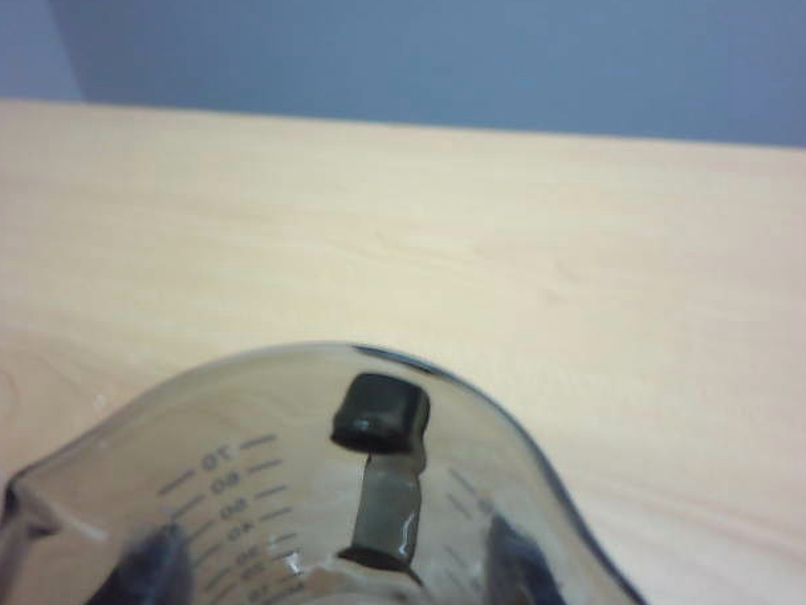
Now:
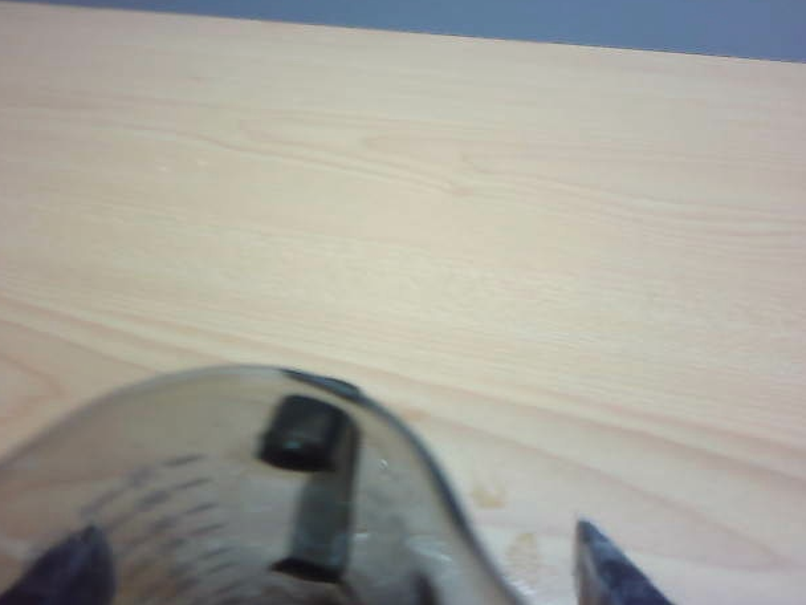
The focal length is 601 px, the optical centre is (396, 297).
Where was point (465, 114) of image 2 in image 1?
[559, 218]
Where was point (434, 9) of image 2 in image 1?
[533, 113]
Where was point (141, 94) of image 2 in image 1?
[298, 206]
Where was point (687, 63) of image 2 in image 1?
[769, 155]
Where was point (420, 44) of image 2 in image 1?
[521, 144]
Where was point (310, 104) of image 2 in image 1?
[429, 211]
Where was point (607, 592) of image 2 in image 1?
on the gripper
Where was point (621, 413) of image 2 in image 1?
[669, 496]
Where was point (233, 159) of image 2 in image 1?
[372, 267]
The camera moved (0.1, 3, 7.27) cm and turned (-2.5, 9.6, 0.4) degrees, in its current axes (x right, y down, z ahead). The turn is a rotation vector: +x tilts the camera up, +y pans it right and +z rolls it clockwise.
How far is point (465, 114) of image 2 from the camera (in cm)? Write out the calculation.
In image 1: (559, 218)
Lens distortion: small
With the camera's turn undone = (559, 218) rotated by (2.5, -9.6, -0.4) degrees = (455, 193)
Disparity in y = 193 − 114 = 79 px
Pixels from centre = 193 − 297 = -104 px
Depth = (focal length × move down − pixels from centre × move ahead) / disparity = (601 × 3 − (-104) × 7.27) / 79 = (1803 − (-756.08)) / 79 = 2559.08 / 79 = 32.4 cm
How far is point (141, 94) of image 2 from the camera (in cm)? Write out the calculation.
In image 1: (298, 206)
Lens distortion: small
With the camera's turn undone = (298, 206) rotated by (2.5, -9.6, -0.4) degrees = (189, 175)
Disparity in y = 175 − 94 = 81 px
Pixels from centre = 175 − 297 = -122 px
Depth = (focal length × move down − pixels from centre × move ahead) / disparity = (601 × 3 − (-122) × 7.27) / 81 = (1803 − (-886.94)) / 81 = 2689.94 / 81 = 33.2 cm
